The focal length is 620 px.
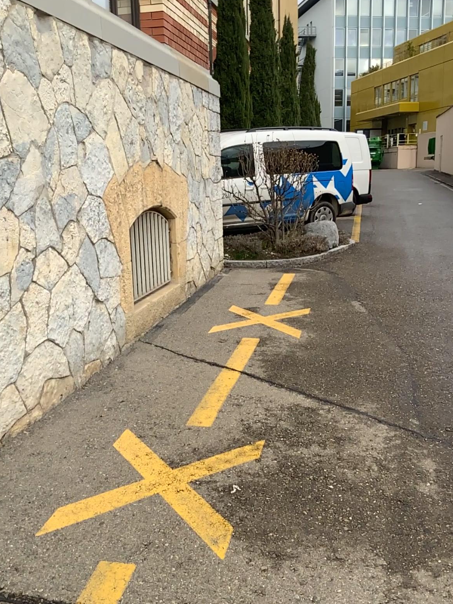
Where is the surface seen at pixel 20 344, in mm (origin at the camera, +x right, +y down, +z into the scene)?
(-1130, 235, 3412)

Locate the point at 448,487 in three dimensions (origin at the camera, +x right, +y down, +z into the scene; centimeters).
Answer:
(103, 86, 285)

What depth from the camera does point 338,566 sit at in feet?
7.57

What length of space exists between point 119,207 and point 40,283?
127 centimetres

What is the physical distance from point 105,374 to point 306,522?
2.27 m

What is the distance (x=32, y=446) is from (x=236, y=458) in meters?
1.30

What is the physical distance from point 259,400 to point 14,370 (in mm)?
1487

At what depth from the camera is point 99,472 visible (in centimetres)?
303

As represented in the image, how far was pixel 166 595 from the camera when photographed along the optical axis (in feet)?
7.16

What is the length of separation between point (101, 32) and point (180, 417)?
106 inches

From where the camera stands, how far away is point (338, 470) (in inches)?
119

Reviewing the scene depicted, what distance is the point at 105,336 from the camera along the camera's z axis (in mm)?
4594

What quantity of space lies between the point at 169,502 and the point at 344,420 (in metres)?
1.39

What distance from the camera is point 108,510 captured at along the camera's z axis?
2614 millimetres

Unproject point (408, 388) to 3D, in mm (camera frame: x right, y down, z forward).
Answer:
(1207, 575, 4102)

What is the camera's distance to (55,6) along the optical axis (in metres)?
3.72

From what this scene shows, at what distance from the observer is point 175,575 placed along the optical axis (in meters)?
2.28

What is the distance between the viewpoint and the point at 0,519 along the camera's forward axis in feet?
8.64
